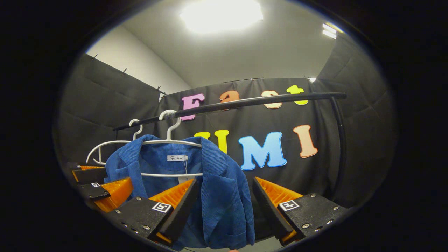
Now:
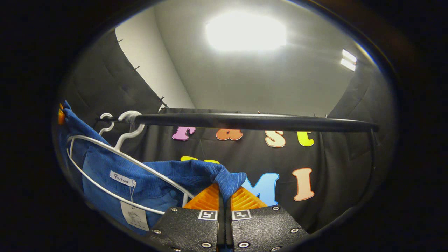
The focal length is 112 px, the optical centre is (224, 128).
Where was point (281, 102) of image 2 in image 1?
[272, 67]
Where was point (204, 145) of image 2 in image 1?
[211, 118]
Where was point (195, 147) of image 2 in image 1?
[204, 122]
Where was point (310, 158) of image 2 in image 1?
[307, 115]
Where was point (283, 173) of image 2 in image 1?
[285, 131]
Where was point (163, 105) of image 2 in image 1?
[161, 94]
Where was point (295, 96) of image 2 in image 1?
[285, 59]
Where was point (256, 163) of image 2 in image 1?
[260, 125]
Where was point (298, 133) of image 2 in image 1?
[292, 95]
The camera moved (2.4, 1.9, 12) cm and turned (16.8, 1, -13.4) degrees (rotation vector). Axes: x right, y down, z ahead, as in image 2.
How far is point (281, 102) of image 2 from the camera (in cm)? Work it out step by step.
Match in image 1: (272, 67)
Lens distortion: too large to triangulate
Depth ≈ 216.4 cm
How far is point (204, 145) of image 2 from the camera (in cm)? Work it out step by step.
Match in image 1: (211, 118)
Lens distortion: small
With the camera's turn undone = (211, 118) rotated by (-16.8, -1, 13.4) degrees = (208, 148)
Parallax in x = 208 − 204 = 4 px, too small to triangulate
Depth ≈ 87.5 cm
